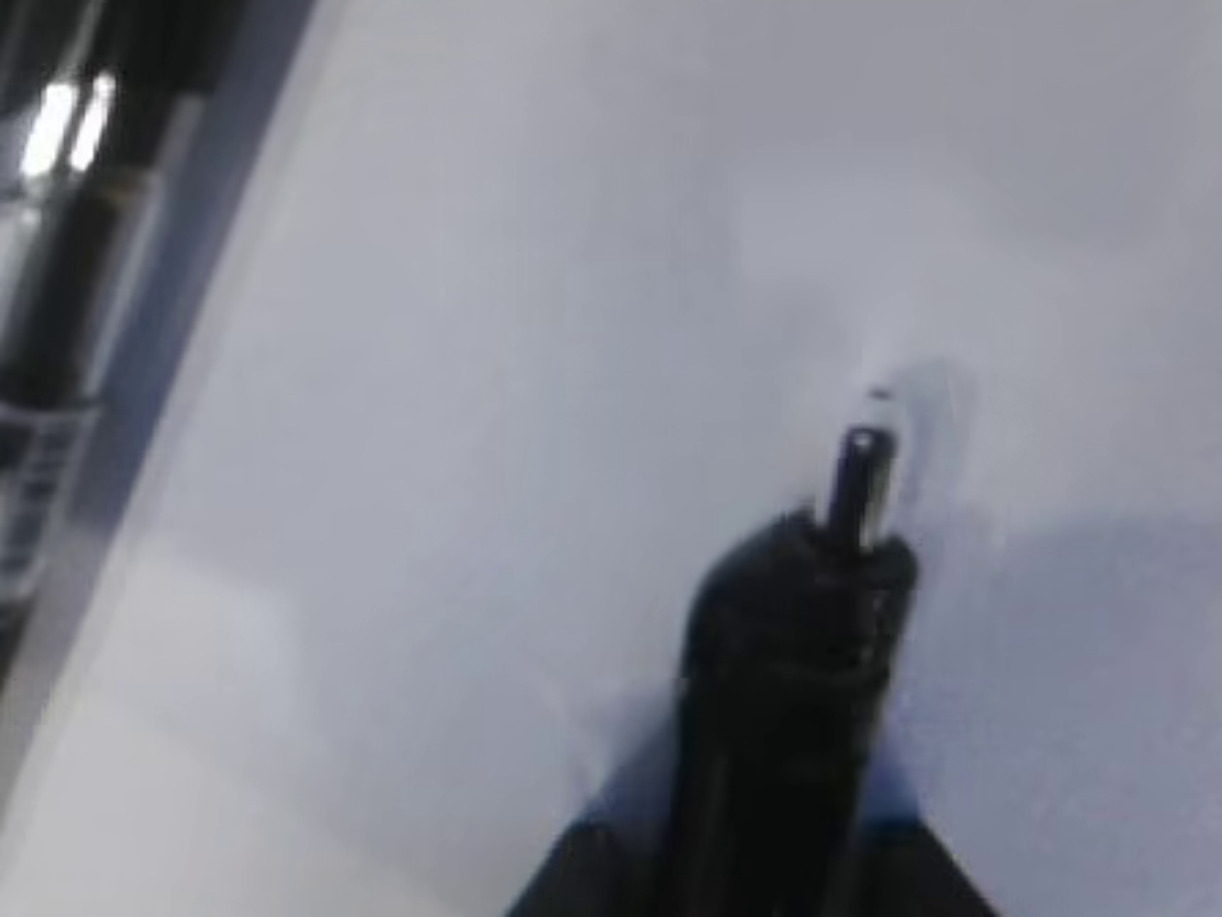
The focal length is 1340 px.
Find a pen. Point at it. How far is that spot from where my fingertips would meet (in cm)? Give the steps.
Where the fingertips would meet: at (732, 862), depth ≈ 12.1 cm
Pen: at (800, 613), depth ≈ 9.8 cm
Ahead = object depth - fingertip depth = 9.8 - 12.1 = -2.3 cm
Right of the fingertips ≈ 0.5 cm
Down from the fingertips ≈ -2.3 cm
Straight-line distance = √(ahead² + right² + down²) = √((-2.3)² + 0.5² + (-2.3)²) = 3.3 cm
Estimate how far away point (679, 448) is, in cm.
10.1
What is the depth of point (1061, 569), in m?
0.104
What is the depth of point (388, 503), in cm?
10.3
